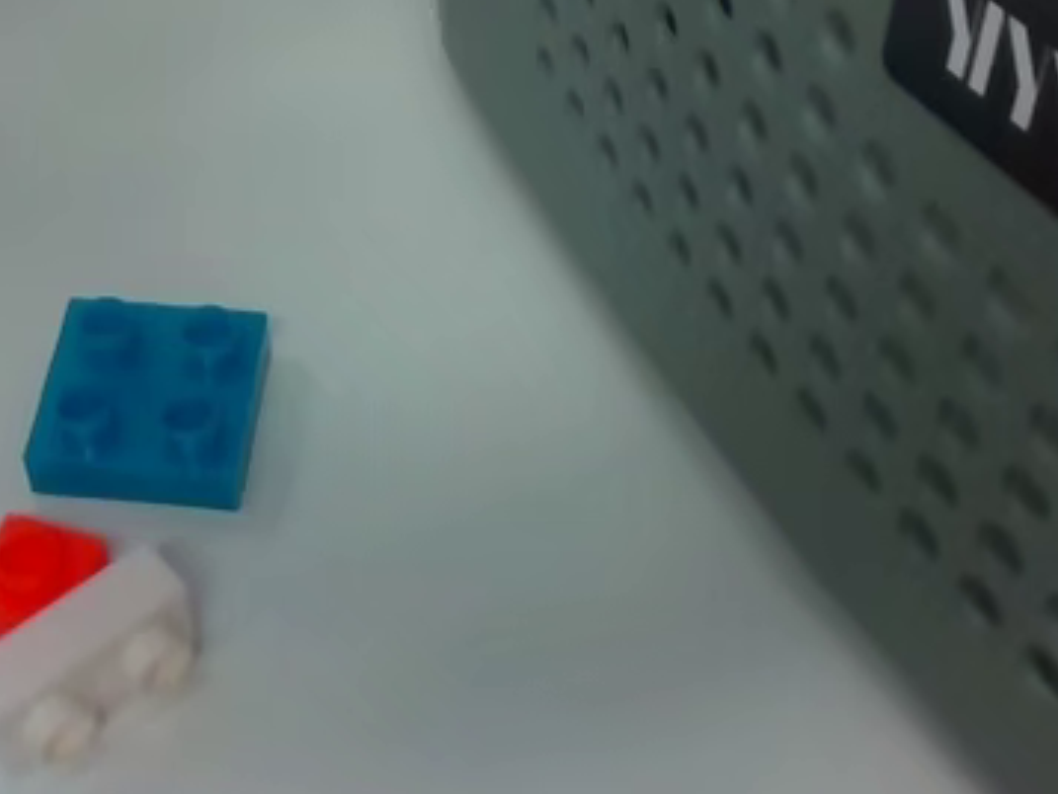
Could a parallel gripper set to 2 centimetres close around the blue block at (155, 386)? no
